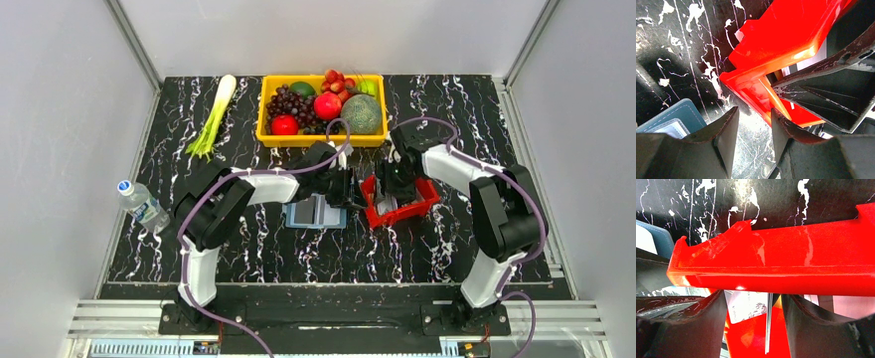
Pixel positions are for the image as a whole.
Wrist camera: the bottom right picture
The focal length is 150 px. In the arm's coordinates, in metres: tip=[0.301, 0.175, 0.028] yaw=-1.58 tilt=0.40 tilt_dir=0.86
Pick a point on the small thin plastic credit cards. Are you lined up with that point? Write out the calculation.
Small thin plastic credit cards: at (746, 307)
Going straight down, the gripper lands at: (755, 288)
Gap right in the picture ≈ -0.005 m
Gap up in the picture ≈ -0.013 m
Picture right, in the arm's axes = (cos(yaw), sin(yaw)) = (cos(-1.58), sin(-1.58)) = (-0.009, -1.000)
Picture up, in the arm's axes = (-sin(yaw), cos(yaw)) = (1.000, -0.009)
Move = gap right × picture right + gap up × picture up = -0.005 × (-0.009, -1.000) + (-0.013) × (1.000, -0.009) = (-0.013, 0.005) m
New position = tip + move = (0.301, 0.175) + (-0.013, 0.005) = (0.288, 0.180) m
Distance to move = √((-0.013)² + 0.005²) = 0.014 m
Lined up (within 0.02 m)? 0.014 < 0.02, so yes
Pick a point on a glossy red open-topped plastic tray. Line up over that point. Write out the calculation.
Glossy red open-topped plastic tray: at (785, 272)
Going straight down, the gripper lands at: (755, 288)
Gap right in the picture ≈ 0.032 m
Gap up in the picture ≈ 0.068 m
Picture right, in the arm's axes = (cos(yaw), sin(yaw)) = (cos(-1.58), sin(-1.58)) = (-0.009, -1.000)
Picture up, in the arm's axes = (-sin(yaw), cos(yaw)) = (1.000, -0.009)
Move = gap right × picture right + gap up × picture up = 0.032 × (-0.009, -1.000) + 0.068 × (1.000, -0.009) = (0.068, -0.033) m
New position = tip + move = (0.301, 0.175) + (0.068, -0.033) = (0.369, 0.142) m
Distance to move = √(0.068² + (-0.033)²) = 0.076 m
Lined up before the move (within 0.02 m)? 0.076 ≥ 0.02, so no
